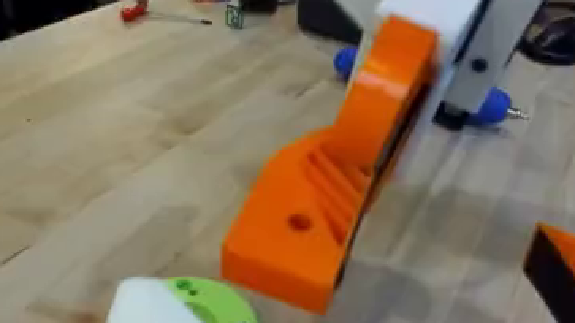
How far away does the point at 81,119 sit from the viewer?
0.574m

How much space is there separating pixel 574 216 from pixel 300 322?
11.62 inches

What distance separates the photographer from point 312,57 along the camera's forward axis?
0.777 m

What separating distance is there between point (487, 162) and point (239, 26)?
0.408m

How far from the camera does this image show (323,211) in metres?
0.187

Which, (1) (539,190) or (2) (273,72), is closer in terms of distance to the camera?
(1) (539,190)

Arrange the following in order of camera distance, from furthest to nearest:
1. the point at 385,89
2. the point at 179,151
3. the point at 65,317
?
the point at 179,151 > the point at 65,317 > the point at 385,89

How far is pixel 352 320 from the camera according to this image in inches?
15.16

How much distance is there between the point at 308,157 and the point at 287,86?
0.497 metres

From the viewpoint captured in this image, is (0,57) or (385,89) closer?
(385,89)

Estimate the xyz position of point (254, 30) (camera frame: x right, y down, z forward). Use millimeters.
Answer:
(-48, -183, 834)

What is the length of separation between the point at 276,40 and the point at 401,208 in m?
0.388

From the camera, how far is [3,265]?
0.391m

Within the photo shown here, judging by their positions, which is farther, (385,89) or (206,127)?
(206,127)

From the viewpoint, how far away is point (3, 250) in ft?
1.323

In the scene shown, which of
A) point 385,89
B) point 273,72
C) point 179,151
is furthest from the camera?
point 273,72

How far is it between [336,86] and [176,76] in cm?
19.0

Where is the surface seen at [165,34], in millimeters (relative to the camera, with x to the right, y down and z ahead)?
(-166, -171, 793)

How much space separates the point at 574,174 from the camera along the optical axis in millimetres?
592

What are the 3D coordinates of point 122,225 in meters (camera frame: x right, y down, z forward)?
(-0.129, 0.050, 0.442)

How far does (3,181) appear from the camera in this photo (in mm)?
474

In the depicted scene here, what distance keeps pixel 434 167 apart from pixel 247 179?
188 mm

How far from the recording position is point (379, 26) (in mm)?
221
